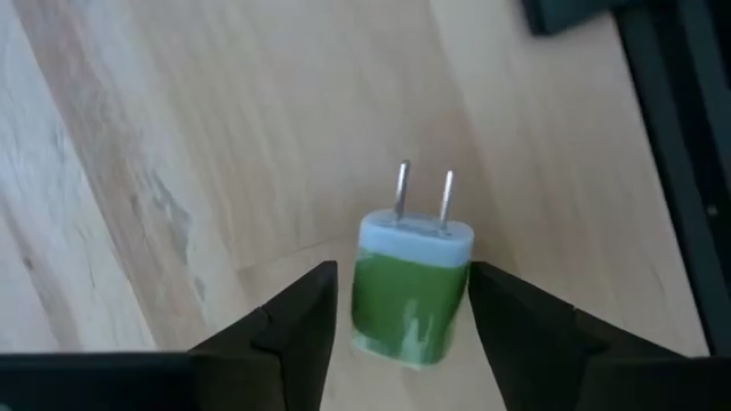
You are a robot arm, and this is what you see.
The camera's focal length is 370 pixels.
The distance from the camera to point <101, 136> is 0.132 m.
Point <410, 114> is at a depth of 0.106 m.
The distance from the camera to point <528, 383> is 0.075 m.
